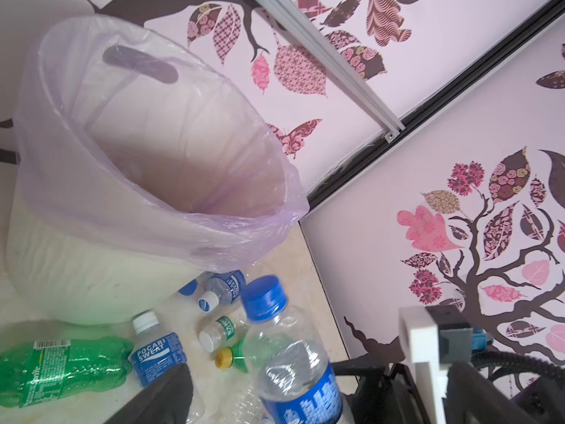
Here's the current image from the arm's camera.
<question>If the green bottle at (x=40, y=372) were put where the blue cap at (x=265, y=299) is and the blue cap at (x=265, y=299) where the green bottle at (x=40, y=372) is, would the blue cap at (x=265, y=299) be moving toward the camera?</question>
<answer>No</answer>
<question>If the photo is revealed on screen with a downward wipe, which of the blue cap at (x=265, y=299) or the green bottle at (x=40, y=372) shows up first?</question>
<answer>The blue cap</answer>
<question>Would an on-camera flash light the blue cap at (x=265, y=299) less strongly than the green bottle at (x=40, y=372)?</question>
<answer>No</answer>
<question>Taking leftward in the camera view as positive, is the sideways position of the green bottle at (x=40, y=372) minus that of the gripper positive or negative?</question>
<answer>Positive</answer>
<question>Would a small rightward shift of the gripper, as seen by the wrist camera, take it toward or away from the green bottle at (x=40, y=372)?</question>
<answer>Away from</answer>
